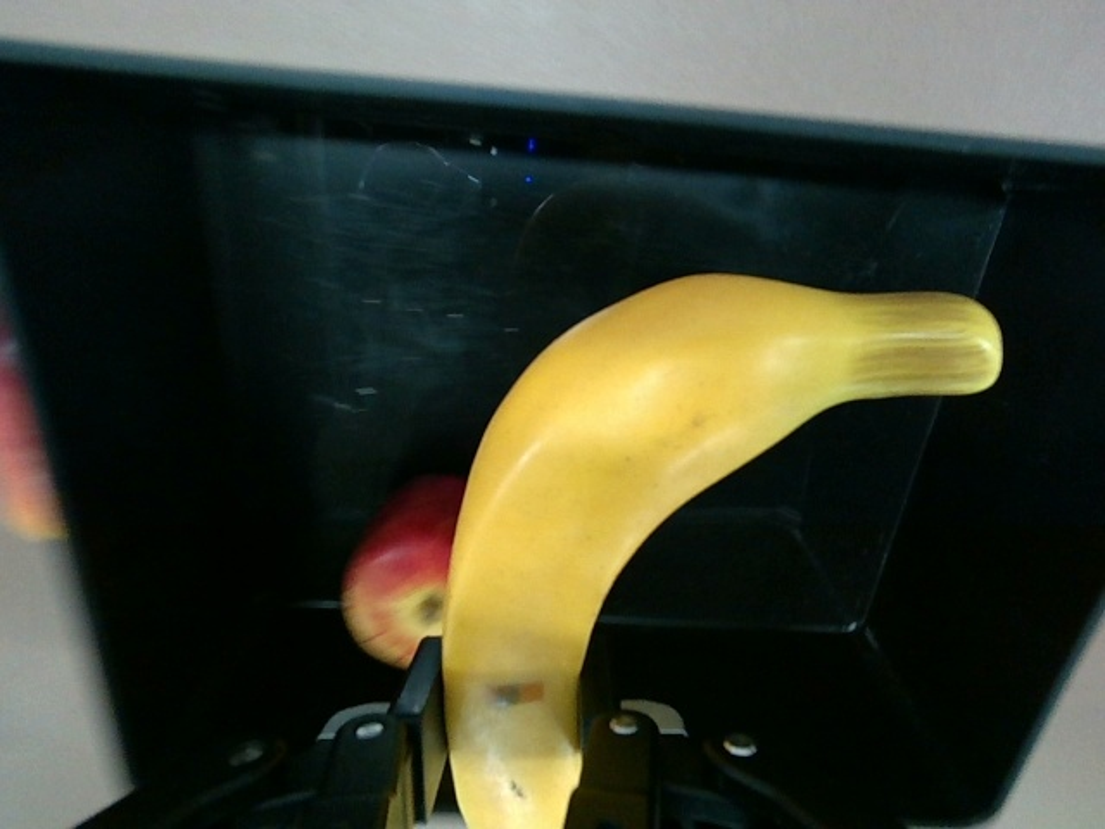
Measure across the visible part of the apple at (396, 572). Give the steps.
True size ≈ 7.4 cm
Edge pixels: (381, 660), (413, 481)
Apparent size = √((413 − 381)² + (660 − 481)²) = 182 px
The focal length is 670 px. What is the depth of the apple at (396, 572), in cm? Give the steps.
Distance from the camera = focal length × true size / apparent size = 670 × 7.4 / 182 = 27.2 cm
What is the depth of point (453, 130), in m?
0.24
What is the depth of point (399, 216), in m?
0.25
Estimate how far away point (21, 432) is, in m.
0.23
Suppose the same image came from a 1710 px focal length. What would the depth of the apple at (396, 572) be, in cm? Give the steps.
Distance from the camera = focal length × true size / apparent size = 1710 × 7.4 / 182 = 69.5 cm
